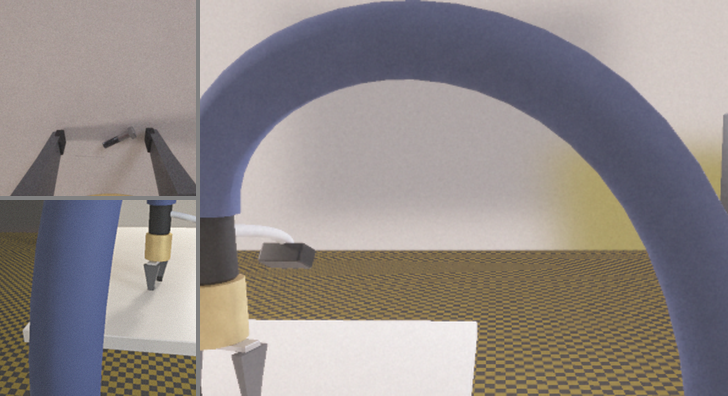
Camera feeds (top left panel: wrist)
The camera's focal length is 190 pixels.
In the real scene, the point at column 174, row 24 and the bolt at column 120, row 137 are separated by 93 millimetres, point to point.
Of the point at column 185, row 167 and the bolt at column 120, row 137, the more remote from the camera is the point at column 185, row 167.
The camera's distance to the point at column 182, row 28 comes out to 118 millimetres.
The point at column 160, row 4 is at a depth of 111 millimetres.
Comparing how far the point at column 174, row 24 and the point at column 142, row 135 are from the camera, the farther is the point at column 142, row 135.
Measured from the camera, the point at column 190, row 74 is 134 millimetres away.
